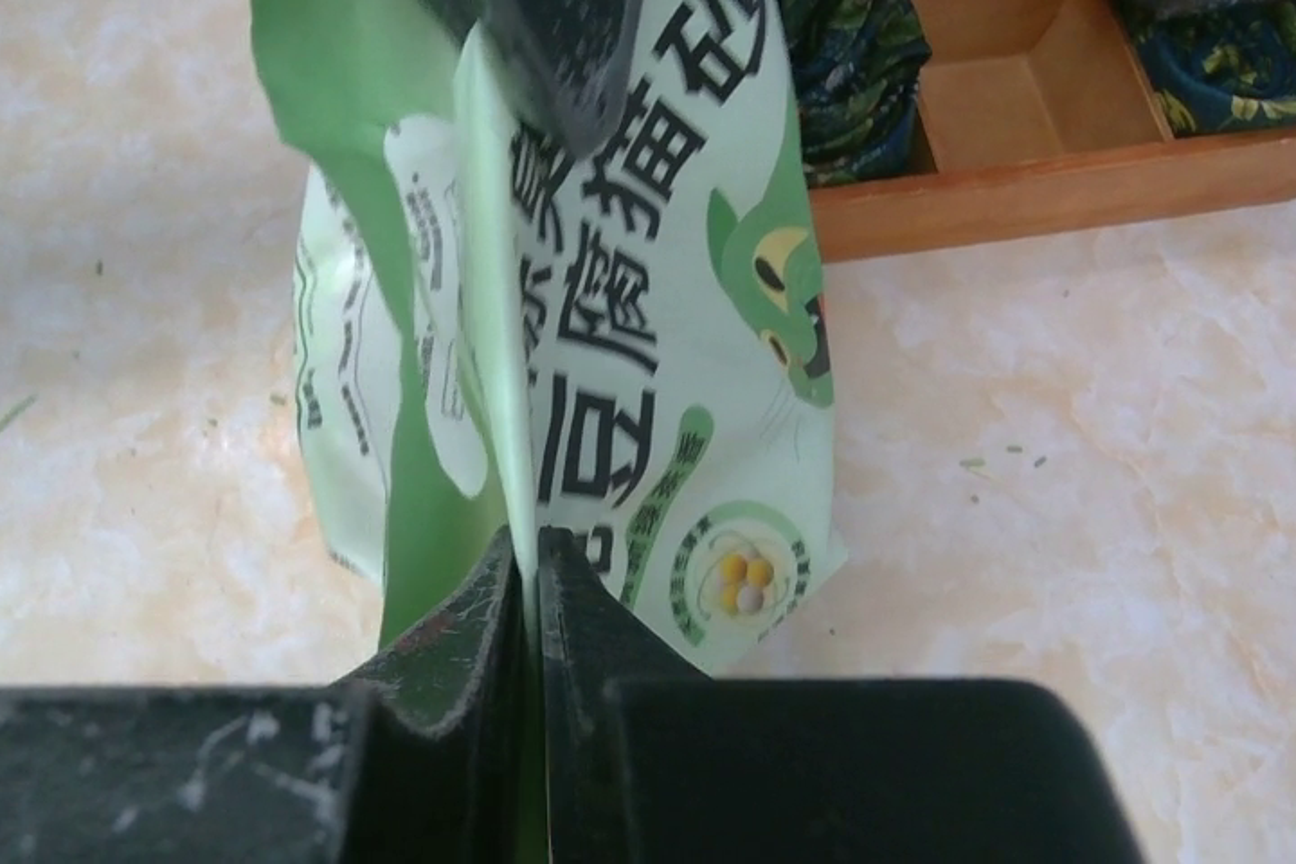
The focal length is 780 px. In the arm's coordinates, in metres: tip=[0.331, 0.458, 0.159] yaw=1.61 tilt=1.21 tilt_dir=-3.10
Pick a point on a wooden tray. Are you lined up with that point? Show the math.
Wooden tray: pixel (1048, 45)
Where the gripper would land if lowered straight down: (538, 544)
Error right in the image ≈ 0.215 m
Error up in the image ≈ 0.242 m
Image right, in the arm's axes = (cos(yaw), sin(yaw)) = (cos(1.61), sin(1.61)) = (-0.039, 0.999)
Image up, in the arm's axes = (-sin(yaw), cos(yaw)) = (-0.999, -0.039)
Move = error right × image right + error up × image up = 0.215 × (-0.039, 0.999) + 0.242 × (-0.999, -0.039) = (-0.250, 0.205) m
Target = tip + move = (0.331, 0.458) + (-0.250, 0.205) = (0.081, 0.663) m
Distance to move = √((-0.250)² + 0.205²) = 0.323 m
Lined up (within 0.02 m)? 0.323 ≥ 0.02, so no
